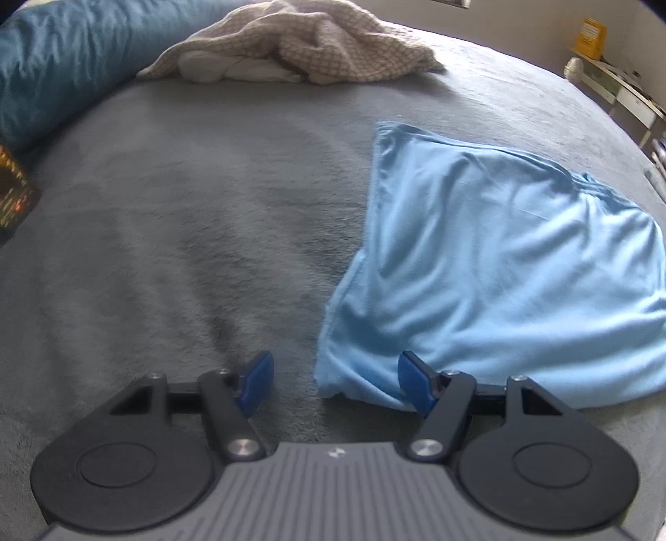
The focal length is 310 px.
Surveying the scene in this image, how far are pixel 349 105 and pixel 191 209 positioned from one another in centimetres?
23.1

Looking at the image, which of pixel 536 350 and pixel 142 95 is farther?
pixel 142 95

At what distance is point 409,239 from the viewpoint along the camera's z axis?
20.8 centimetres

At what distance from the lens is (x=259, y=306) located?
0.186 metres

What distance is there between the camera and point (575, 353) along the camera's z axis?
0.551 feet

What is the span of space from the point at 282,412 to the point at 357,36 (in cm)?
52.2

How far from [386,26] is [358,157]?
36.8 cm

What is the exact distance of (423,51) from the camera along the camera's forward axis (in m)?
0.377

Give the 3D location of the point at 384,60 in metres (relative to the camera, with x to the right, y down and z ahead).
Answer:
(0.075, -0.339, 0.379)

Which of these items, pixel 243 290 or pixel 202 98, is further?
pixel 202 98

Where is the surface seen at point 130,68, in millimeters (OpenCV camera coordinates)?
(-393, -413, 388)

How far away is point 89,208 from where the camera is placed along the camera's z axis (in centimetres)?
22.8

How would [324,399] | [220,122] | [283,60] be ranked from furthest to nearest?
1. [283,60]
2. [220,122]
3. [324,399]

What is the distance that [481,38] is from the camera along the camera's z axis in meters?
1.195

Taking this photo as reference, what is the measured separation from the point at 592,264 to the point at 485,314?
0.503ft

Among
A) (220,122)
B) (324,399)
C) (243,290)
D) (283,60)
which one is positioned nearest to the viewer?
(324,399)

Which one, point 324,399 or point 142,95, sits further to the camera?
point 142,95

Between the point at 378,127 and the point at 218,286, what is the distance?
0.739 feet

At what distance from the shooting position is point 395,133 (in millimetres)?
284

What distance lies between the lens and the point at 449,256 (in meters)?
0.207

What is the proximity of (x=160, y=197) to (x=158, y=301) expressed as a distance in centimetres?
10.9

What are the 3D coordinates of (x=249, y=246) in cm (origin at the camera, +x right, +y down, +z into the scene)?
(-6.0, -2.6, 21.0)

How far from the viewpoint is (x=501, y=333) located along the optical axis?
0.574 feet
